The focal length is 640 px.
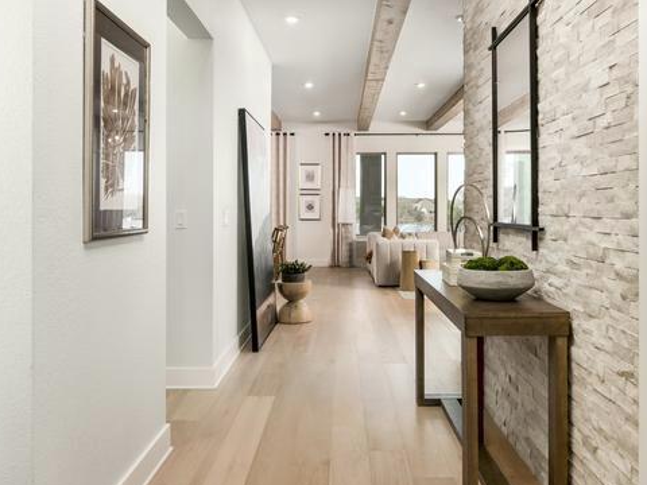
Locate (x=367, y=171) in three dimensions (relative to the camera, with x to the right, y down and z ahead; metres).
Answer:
(0.79, -1.35, 11.88)

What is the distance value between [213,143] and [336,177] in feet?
25.2

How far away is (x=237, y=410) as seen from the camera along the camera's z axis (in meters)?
3.61

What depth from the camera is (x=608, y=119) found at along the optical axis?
1.91m

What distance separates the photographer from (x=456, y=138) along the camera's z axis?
11523 millimetres

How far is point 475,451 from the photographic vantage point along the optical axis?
2.28 metres

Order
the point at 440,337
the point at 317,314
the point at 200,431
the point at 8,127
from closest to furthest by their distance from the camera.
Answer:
1. the point at 8,127
2. the point at 200,431
3. the point at 440,337
4. the point at 317,314

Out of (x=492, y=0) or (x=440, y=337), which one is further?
(x=440, y=337)

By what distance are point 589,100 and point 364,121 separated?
8.16 m

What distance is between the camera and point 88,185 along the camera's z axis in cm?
194

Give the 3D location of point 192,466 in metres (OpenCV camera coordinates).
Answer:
(-0.58, 0.97, 2.81)

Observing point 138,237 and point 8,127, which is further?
point 138,237

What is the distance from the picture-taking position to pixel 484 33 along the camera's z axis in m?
3.48

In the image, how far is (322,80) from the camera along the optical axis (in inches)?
314

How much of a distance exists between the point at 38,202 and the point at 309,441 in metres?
1.93

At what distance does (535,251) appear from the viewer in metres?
2.68

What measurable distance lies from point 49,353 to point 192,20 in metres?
2.42

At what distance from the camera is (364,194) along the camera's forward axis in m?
11.9

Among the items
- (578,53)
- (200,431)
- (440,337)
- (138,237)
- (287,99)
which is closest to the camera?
(578,53)

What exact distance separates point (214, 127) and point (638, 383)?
311 centimetres

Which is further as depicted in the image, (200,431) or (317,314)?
(317,314)

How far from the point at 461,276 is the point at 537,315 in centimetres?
35

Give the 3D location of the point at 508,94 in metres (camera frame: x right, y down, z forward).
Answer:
(0.85, -0.69, 2.94)
